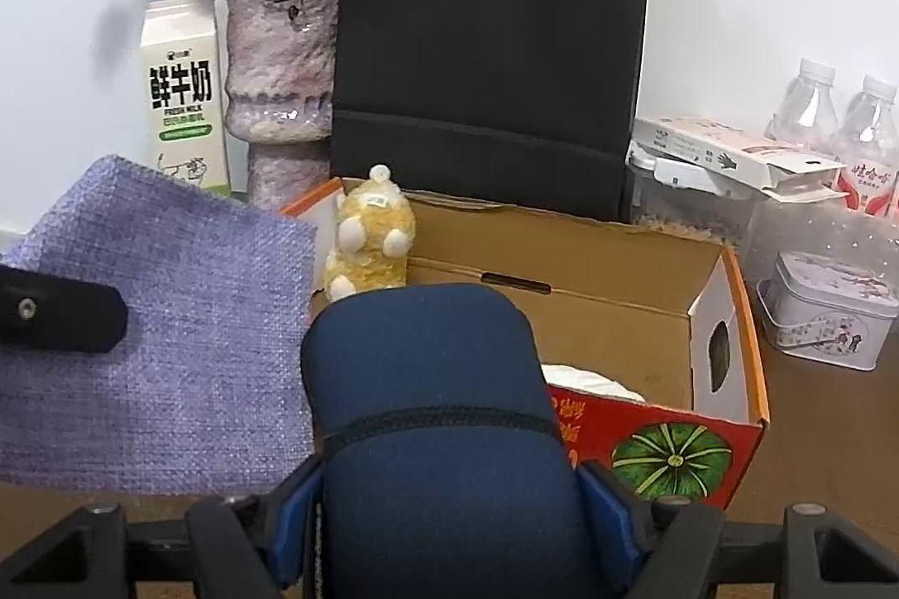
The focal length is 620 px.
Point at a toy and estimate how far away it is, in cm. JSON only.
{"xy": [378, 225], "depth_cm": 39.6}
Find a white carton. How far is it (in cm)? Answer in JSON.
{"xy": [180, 53], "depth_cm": 47.8}
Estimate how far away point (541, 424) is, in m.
0.139
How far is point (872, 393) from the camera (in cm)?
40.2
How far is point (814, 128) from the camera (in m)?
0.448
